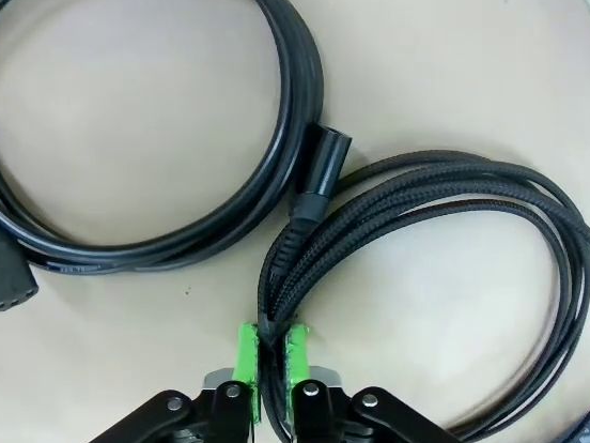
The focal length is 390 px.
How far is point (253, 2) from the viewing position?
4.82 inches

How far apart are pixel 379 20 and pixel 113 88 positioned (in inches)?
3.98

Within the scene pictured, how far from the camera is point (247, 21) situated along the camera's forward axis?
0.408ft

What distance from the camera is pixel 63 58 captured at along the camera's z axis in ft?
0.406

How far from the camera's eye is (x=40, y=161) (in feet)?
0.444

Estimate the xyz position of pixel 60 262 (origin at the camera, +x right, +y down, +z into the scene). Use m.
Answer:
(-0.093, 0.015, 0.133)

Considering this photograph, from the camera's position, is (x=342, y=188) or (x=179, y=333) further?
(x=179, y=333)

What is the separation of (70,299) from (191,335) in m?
0.060

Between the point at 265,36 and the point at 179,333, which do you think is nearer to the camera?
the point at 265,36

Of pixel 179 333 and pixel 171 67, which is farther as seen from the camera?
pixel 179 333

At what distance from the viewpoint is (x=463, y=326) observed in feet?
0.533

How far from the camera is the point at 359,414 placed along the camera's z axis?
9.1 cm

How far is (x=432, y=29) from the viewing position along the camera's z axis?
0.126 metres

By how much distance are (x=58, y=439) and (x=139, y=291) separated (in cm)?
13.8

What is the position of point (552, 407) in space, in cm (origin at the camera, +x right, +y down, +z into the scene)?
(16.4, 11.3, 18.4)

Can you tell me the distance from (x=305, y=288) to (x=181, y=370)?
0.078 meters

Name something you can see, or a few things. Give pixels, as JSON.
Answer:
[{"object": "braided cable", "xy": [437, 205]}, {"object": "smooth power cable", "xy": [150, 117]}]

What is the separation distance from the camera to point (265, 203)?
135mm
